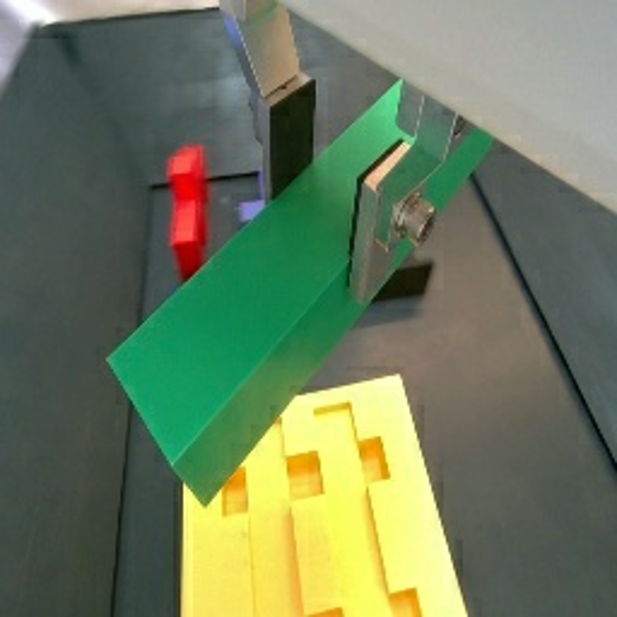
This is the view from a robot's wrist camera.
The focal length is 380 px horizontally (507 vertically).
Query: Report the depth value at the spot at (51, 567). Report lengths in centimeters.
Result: 32.2 centimeters.
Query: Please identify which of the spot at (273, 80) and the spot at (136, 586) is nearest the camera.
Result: The spot at (273, 80).
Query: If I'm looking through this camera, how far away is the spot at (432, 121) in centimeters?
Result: 10.8 centimeters.
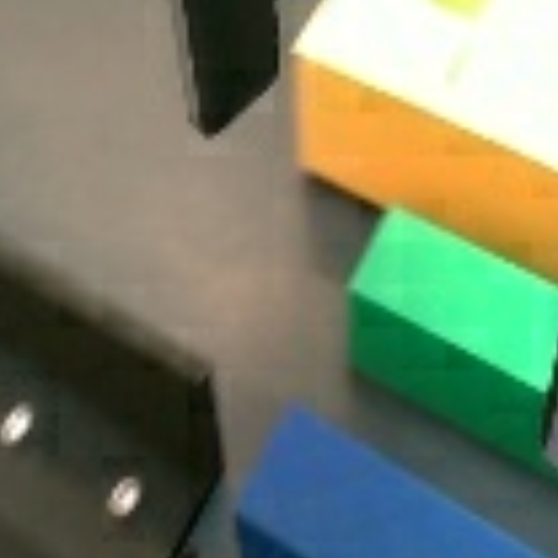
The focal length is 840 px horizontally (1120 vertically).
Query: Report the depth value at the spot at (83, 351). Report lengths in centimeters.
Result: 31.3 centimeters.
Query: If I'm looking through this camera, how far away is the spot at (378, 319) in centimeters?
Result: 31.4 centimeters.
